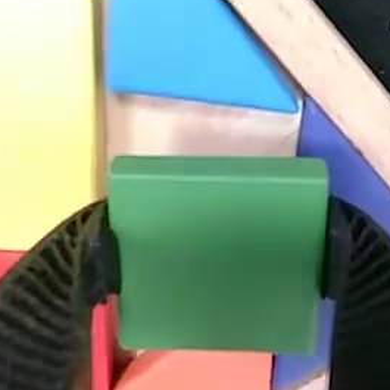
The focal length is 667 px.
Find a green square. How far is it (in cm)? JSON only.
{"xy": [218, 252], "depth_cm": 11.7}
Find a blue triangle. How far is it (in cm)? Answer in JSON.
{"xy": [180, 12], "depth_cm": 11.4}
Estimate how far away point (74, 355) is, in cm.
9.1
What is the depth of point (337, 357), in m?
0.090
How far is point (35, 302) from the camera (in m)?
0.099
